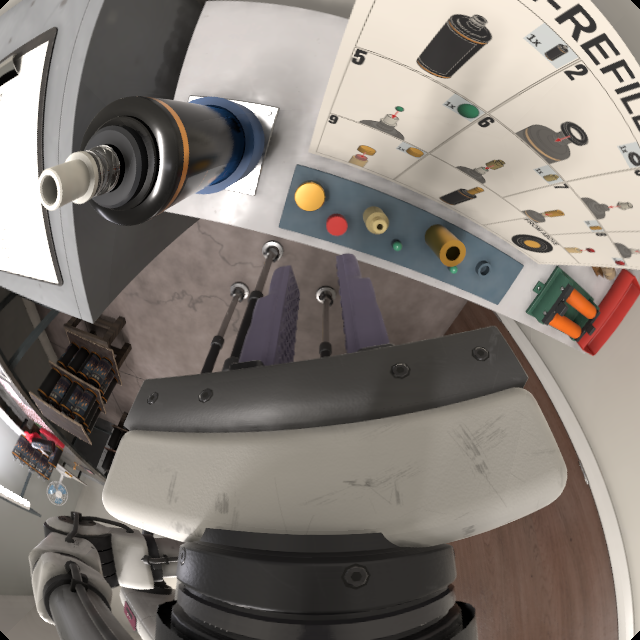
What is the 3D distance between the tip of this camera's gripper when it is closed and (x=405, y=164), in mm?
194

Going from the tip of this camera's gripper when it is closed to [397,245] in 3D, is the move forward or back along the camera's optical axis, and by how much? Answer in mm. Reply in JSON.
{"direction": "forward", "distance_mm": 189}

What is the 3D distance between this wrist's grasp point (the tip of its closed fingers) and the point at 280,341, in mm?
61

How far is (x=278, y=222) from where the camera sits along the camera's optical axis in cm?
34.2

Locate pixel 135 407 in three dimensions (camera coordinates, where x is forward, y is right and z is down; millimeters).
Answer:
(67, -57, 27)

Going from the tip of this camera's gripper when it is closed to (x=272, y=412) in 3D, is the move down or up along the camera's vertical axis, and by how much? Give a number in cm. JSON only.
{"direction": "down", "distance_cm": 4.7}

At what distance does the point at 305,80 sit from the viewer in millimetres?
225

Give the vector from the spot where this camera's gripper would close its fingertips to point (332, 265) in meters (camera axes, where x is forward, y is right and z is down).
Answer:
(1.066, 0.059, -0.225)

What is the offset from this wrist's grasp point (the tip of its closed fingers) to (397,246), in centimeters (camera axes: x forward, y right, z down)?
(19.0, 10.5, -7.3)

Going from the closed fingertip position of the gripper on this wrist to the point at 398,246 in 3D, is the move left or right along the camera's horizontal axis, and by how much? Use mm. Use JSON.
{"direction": "right", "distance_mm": 106}

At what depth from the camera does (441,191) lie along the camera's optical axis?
27.7 cm

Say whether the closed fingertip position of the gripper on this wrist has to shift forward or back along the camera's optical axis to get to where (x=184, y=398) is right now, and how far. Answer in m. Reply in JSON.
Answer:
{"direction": "back", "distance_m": 0.084}

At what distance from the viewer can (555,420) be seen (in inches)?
25.08

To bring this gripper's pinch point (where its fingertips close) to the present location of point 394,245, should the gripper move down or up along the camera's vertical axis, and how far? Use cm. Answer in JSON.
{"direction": "up", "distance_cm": 7.5}

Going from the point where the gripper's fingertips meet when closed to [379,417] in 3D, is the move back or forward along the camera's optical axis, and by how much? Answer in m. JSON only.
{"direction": "back", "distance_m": 0.098}

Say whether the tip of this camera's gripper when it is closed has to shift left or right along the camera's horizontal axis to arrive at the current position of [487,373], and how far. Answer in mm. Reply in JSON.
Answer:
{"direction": "right", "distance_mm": 40}

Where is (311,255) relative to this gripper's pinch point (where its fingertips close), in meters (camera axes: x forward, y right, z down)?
(1.035, -0.037, -0.265)
